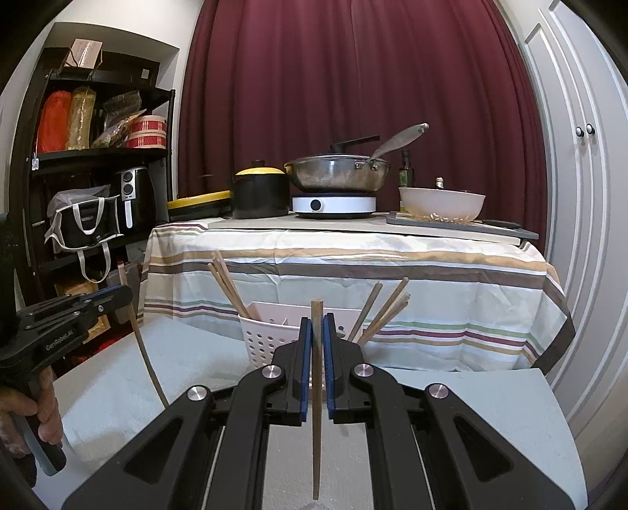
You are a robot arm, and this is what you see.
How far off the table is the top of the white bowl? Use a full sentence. The top of the white bowl is 12.6 in above the table.
